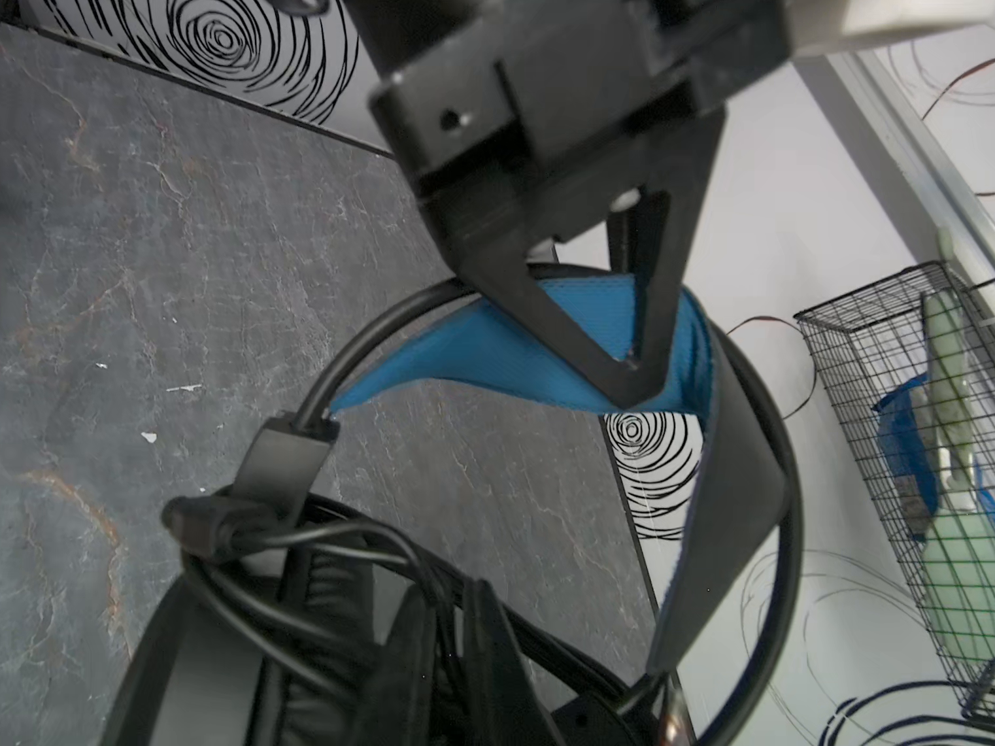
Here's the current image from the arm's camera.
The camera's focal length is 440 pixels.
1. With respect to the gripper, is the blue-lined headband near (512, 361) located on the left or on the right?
Right
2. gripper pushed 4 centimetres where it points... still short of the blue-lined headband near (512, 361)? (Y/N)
Y
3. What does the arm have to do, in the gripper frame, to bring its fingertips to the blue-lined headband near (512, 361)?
Right by 2.3 centimetres / up by 2.1 centimetres / forward by 6.3 centimetres
